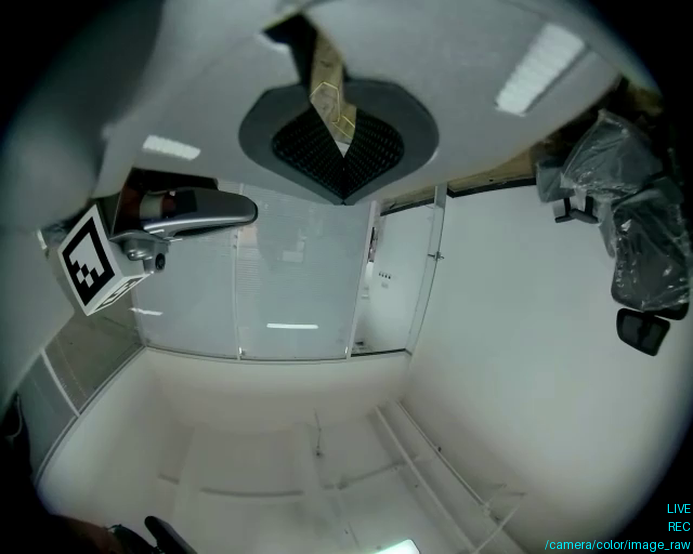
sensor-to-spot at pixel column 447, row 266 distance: 1.88 m
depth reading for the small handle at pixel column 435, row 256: 1.15 m
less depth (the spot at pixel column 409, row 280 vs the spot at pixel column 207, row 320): the spot at pixel column 207, row 320
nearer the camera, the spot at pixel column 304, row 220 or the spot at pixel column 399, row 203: the spot at pixel column 304, row 220
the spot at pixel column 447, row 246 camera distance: 1.90 m
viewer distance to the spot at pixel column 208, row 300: 1.24 m
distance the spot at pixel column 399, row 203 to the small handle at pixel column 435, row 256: 2.01 m
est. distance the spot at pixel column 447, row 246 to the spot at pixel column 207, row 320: 2.84 m
